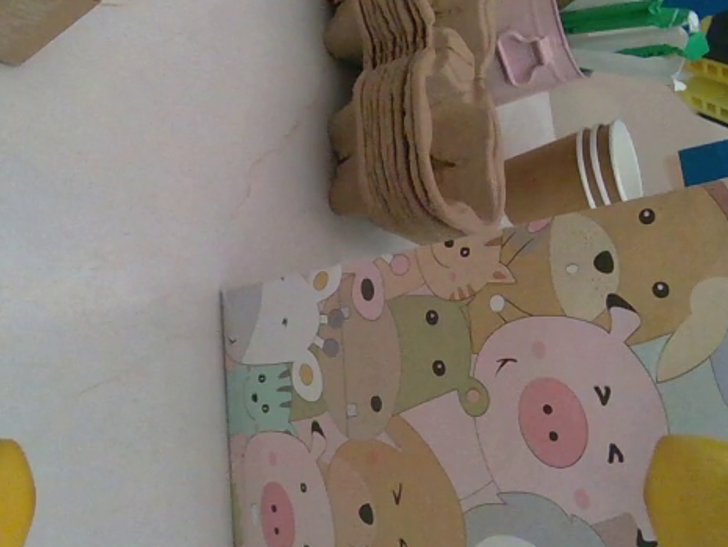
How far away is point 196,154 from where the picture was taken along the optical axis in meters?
0.296

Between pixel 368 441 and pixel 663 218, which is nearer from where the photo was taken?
pixel 663 218

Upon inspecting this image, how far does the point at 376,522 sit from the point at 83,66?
0.715ft

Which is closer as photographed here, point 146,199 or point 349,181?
point 146,199

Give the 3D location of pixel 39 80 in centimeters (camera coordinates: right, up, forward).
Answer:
(-12.9, 7.7, 23.3)

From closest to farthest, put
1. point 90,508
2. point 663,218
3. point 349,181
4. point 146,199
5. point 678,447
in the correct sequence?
point 678,447 → point 663,218 → point 90,508 → point 146,199 → point 349,181

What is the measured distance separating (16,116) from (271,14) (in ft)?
0.600

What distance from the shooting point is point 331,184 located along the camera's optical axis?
381 millimetres

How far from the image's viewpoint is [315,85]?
38.4 cm

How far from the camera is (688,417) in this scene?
0.177 meters

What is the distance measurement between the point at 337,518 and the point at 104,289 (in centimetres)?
12.9

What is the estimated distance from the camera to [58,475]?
0.219m

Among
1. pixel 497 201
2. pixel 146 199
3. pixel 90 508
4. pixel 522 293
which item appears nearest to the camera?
pixel 522 293

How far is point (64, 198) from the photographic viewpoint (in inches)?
9.26

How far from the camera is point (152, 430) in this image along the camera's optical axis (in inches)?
10.01

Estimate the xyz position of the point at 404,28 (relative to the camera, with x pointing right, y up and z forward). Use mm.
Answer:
(23, 141, 350)

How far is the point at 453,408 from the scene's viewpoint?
0.214 metres

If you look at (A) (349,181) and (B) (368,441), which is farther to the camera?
(A) (349,181)

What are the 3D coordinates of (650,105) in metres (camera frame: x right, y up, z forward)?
(0.369, 0.217, 0.803)

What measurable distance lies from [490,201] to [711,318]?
0.735 feet

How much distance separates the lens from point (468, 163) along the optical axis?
1.301 ft

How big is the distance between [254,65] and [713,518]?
0.316 m

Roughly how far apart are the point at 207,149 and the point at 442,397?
0.561ft
